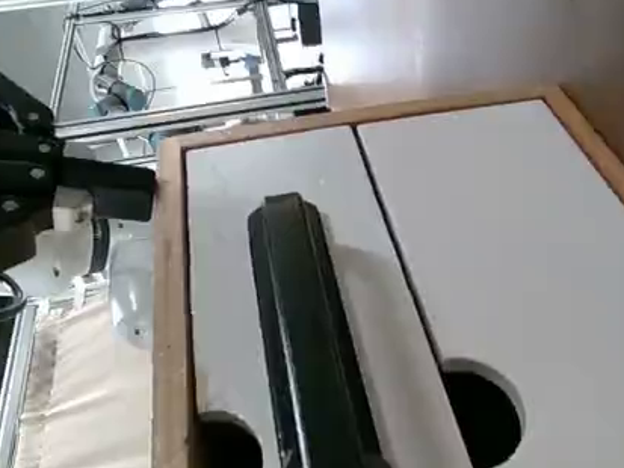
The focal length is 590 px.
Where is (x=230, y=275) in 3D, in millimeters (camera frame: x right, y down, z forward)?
(-31, 17, 233)

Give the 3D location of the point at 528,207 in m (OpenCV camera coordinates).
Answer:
(0.092, -0.011, 0.241)

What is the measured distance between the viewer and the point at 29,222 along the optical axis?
24.9 centimetres

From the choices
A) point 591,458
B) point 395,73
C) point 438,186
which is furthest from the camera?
point 395,73

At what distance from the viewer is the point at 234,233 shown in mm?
250

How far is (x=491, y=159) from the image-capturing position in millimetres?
266

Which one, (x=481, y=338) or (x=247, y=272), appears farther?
(x=247, y=272)

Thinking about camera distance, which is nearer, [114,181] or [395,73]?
[114,181]

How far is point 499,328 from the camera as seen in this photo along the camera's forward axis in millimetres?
200

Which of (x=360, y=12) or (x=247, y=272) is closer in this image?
(x=247, y=272)

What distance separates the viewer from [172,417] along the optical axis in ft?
0.619

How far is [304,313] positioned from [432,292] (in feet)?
0.206

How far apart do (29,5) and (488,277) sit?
203.7 cm

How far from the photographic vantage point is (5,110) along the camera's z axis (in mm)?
275

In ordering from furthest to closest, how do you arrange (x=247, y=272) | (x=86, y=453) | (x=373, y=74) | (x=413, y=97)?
(x=86, y=453), (x=373, y=74), (x=413, y=97), (x=247, y=272)

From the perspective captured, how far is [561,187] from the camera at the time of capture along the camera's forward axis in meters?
0.248

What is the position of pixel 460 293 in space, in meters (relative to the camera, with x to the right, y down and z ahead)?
(0.055, 0.022, 0.213)

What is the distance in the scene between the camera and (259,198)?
0.263 metres

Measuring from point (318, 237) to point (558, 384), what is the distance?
0.096 meters

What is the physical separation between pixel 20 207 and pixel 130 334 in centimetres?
53.2

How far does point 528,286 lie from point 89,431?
5.065ft

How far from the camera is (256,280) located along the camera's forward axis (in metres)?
0.216

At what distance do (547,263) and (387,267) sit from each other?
6.2cm
